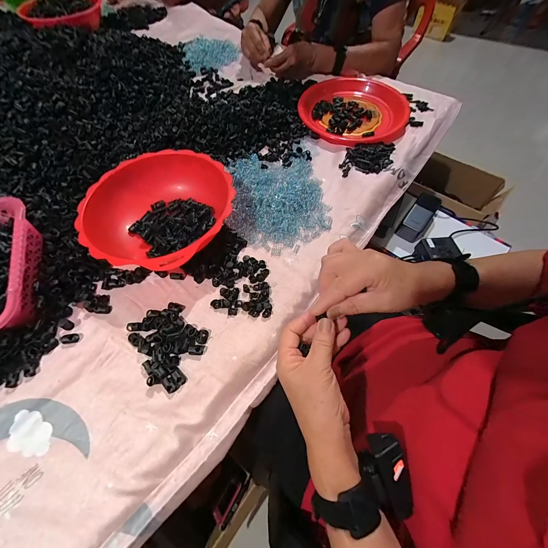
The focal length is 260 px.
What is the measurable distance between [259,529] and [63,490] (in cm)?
58.0

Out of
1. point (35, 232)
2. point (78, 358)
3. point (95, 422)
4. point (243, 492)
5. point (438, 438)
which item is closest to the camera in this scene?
point (438, 438)

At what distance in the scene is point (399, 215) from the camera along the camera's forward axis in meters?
0.68

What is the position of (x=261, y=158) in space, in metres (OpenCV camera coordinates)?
(-0.029, -0.255, 0.565)

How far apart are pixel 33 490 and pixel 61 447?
0.143ft

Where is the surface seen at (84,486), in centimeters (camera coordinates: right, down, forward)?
(-22.1, 24.8, 29.8)

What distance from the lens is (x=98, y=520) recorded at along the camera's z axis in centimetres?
28.2

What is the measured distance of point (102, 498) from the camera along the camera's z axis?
29.2 cm

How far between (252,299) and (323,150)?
40.3 centimetres

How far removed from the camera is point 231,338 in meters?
0.38

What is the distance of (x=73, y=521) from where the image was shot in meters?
0.28

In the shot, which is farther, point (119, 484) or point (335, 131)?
point (335, 131)

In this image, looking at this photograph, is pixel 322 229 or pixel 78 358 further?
pixel 322 229

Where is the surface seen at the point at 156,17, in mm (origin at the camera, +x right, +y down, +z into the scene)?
(-484, -1054, 1050)

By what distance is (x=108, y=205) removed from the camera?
440mm

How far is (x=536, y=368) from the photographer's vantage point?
23.1 centimetres

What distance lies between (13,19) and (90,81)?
0.56m

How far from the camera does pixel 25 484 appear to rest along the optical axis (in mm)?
298

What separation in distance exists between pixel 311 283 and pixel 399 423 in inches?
8.49

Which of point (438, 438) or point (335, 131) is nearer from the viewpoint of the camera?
point (438, 438)

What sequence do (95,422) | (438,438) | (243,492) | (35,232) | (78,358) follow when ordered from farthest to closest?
(243,492) > (35,232) > (78,358) > (95,422) > (438,438)

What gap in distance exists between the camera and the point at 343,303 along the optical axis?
0.28 metres

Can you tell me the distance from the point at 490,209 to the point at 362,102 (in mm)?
766
